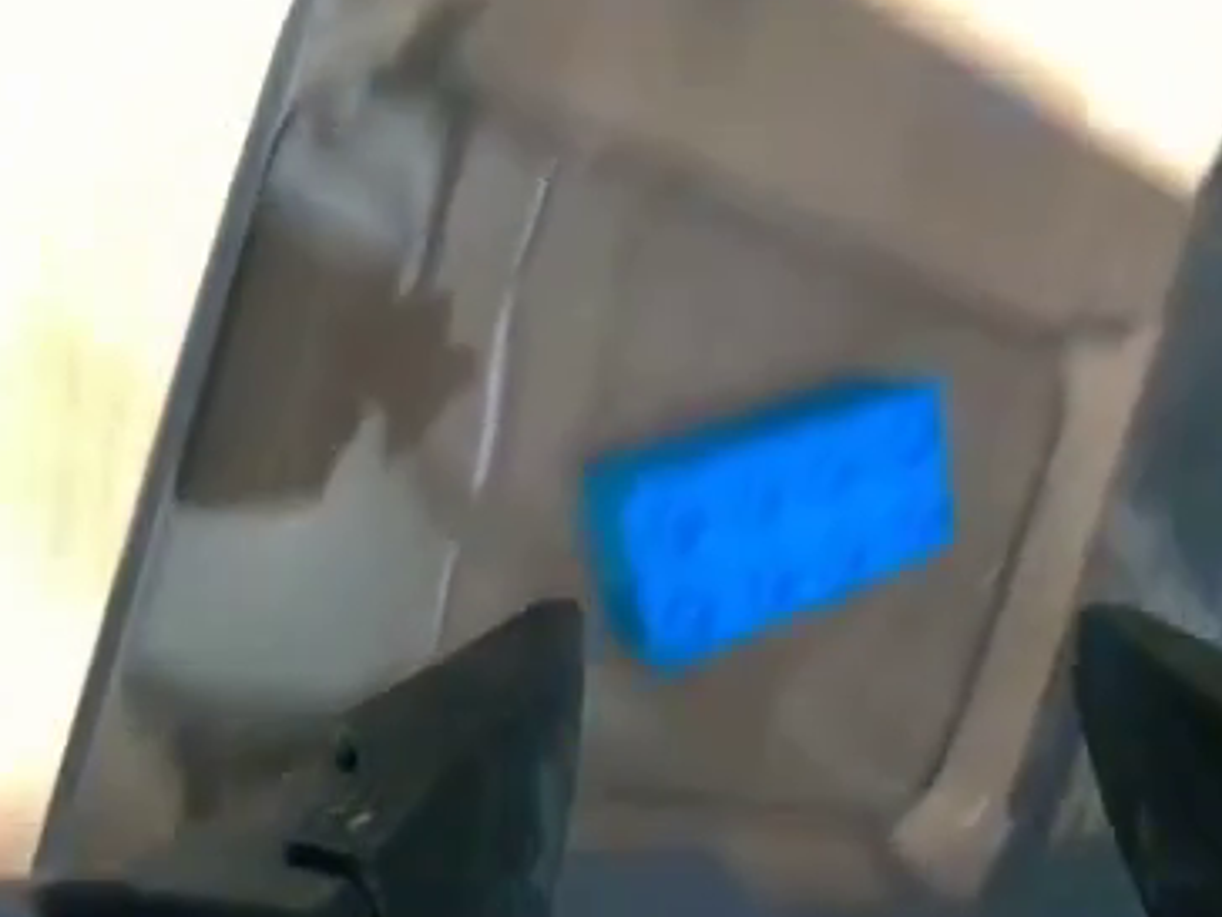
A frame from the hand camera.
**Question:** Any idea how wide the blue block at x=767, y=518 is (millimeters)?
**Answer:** I'd put it at 40 mm.

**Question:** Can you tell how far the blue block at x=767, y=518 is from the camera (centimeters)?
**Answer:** The camera is 20.0 cm from the blue block at x=767, y=518.

